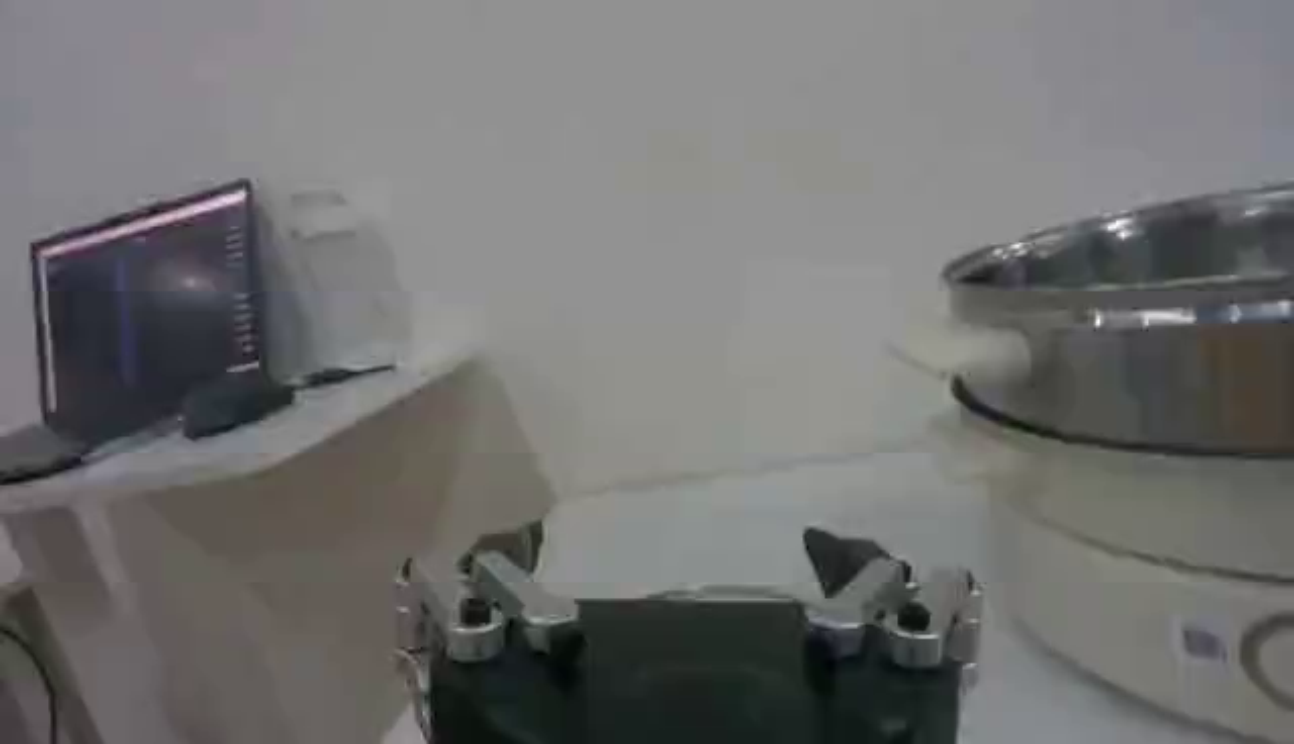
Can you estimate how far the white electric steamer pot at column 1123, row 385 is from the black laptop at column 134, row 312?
~41.1 inches.

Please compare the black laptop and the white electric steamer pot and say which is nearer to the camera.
The white electric steamer pot.

